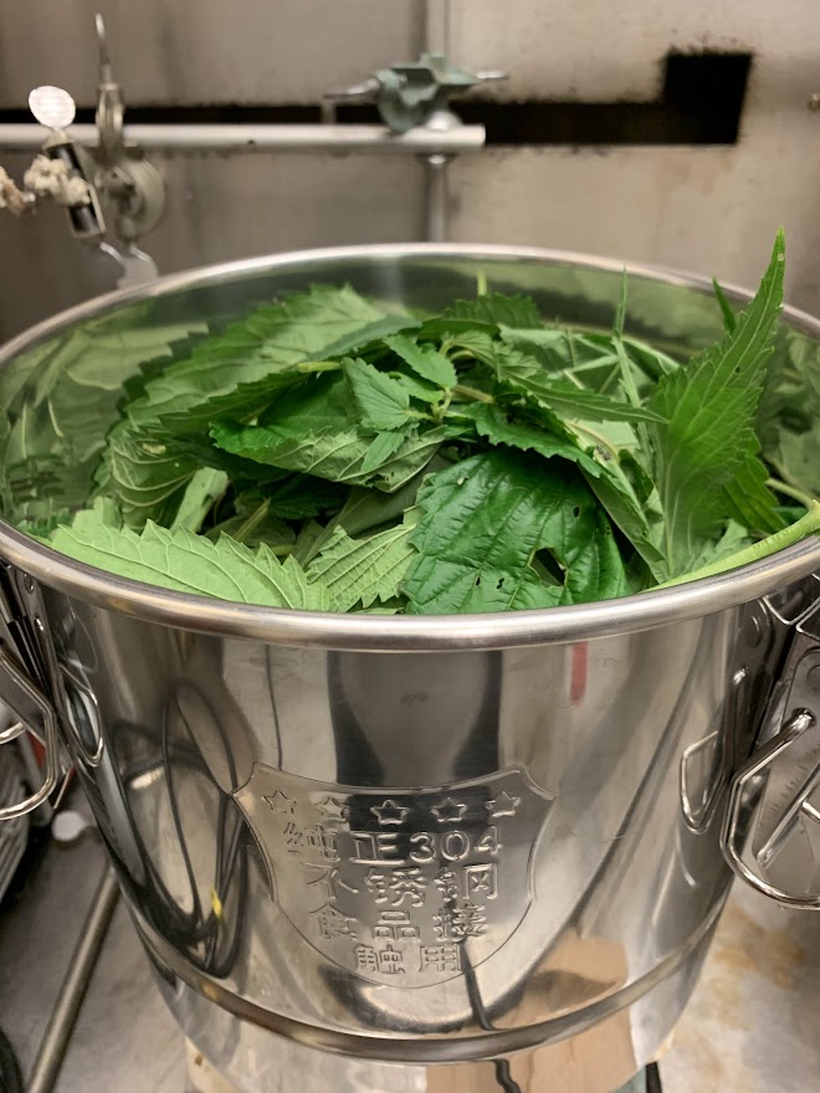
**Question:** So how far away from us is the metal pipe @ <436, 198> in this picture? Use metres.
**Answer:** The depth of the metal pipe @ <436, 198> is 0.898 metres.

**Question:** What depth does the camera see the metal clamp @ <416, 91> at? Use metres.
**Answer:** The metal clamp @ <416, 91> is at a depth of 0.821 metres.

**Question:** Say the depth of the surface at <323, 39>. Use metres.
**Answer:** The depth of the surface at <323, 39> is 0.877 metres.

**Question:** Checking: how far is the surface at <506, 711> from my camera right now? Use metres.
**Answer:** Measured from the camera, the surface at <506, 711> is 0.538 metres away.

